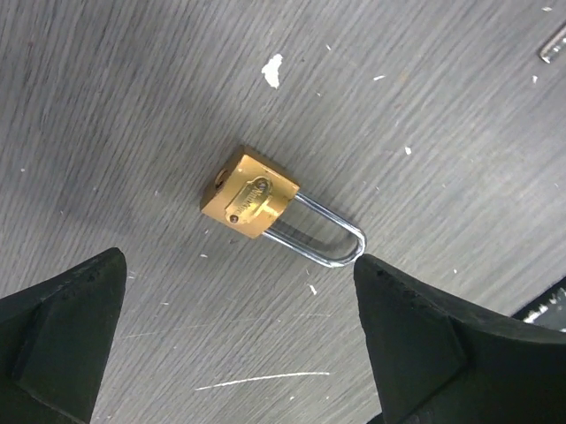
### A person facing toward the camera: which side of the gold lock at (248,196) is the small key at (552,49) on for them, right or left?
Left.

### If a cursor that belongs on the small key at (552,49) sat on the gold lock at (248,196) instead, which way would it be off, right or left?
Left.

